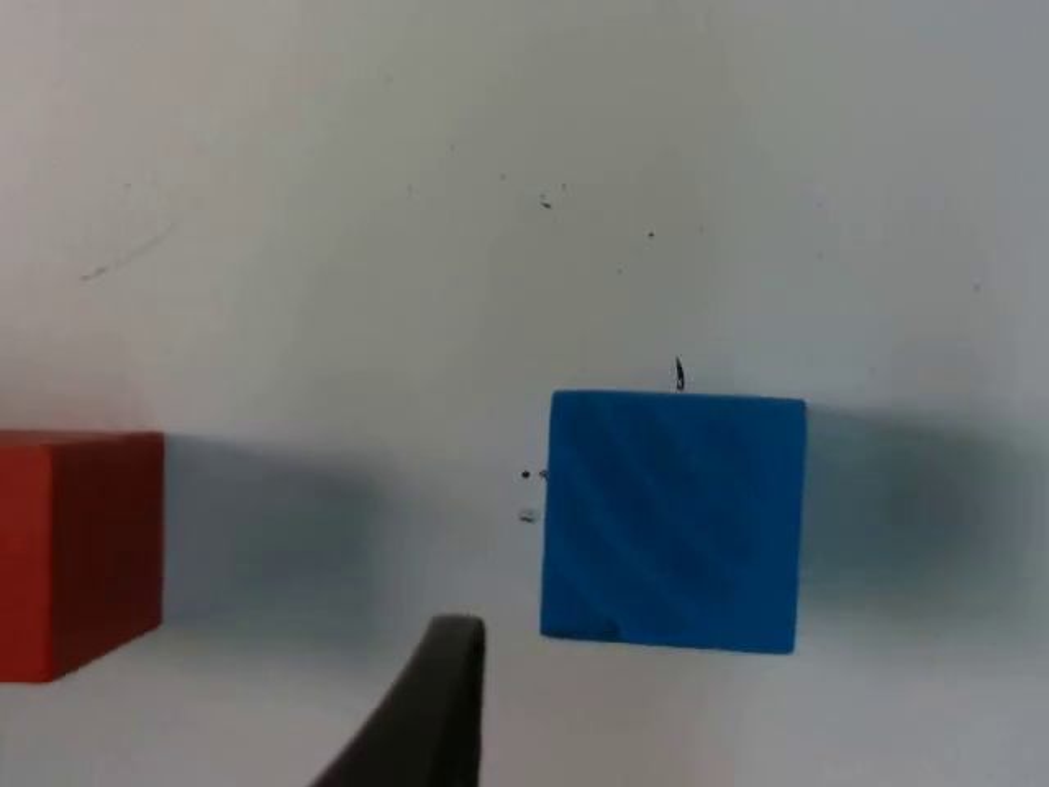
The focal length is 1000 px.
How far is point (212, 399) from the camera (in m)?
0.253
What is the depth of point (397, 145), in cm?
24.7
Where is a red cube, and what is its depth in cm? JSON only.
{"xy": [72, 553], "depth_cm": 21.5}
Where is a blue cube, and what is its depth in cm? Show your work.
Location: (676, 518)
Endpoints: (545, 512), (801, 527)
Size in the image = sqrt((801 - 545)^2 + (527 - 512)^2) = 256 px
Real size: about 4.8 cm
Depth = focal length * real size / size in the image = 1000 * 4.8 / 256 = 18.8 cm
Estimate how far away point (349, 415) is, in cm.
24.9
